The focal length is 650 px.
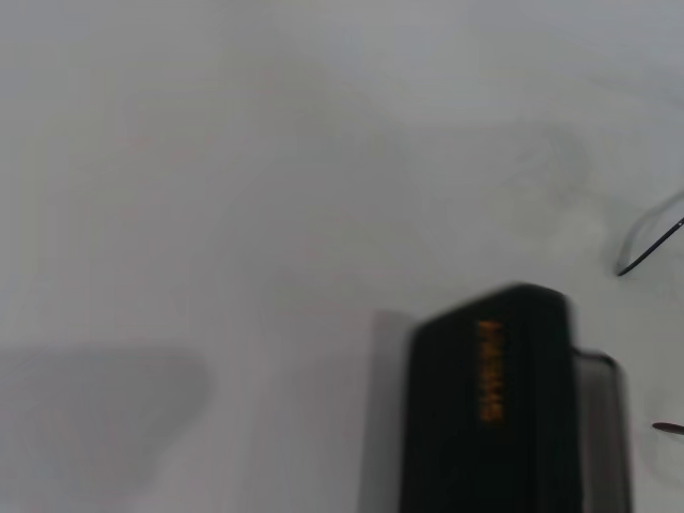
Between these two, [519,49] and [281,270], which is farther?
[519,49]

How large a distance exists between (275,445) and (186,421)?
0.110ft

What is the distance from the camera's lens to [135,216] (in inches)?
10.33

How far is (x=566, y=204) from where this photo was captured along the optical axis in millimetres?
294

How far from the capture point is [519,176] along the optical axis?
0.970ft

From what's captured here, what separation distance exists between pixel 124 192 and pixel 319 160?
8.2cm

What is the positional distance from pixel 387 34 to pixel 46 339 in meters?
0.202

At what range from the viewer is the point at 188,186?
0.886ft

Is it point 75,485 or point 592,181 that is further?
point 592,181

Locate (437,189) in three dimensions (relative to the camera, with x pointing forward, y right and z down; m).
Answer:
(0.287, 0.045, -0.031)

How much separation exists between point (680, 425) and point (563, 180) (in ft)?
0.375

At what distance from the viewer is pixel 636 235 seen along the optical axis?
11.57 inches

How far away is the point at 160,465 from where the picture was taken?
23.3 cm

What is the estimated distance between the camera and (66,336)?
0.245 metres

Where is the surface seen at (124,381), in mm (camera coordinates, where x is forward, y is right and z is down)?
(242, -78, 45)

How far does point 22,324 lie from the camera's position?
0.244 meters

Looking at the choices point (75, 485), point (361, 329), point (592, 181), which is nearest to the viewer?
point (75, 485)

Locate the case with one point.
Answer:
(502, 406)
